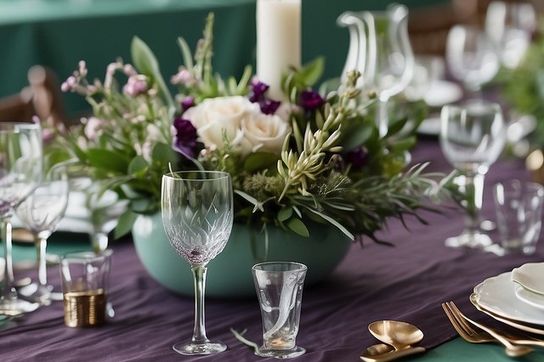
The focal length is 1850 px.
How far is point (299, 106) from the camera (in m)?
1.896
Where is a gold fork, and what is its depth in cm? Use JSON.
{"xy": [493, 336], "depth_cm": 172.0}
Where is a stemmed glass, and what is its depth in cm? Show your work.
Location: (198, 237)
Edges: (198, 169), (201, 353)
Span in pixels = sqrt((201 - 198)^2 + (353 - 169)^2) = 184 px
Actual span ≈ 16.6 cm
Depth = focal length * actual span / span in pixels = 1850 * 16.6 / 184 = 166.9 cm
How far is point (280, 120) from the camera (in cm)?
185.9
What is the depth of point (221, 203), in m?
1.677
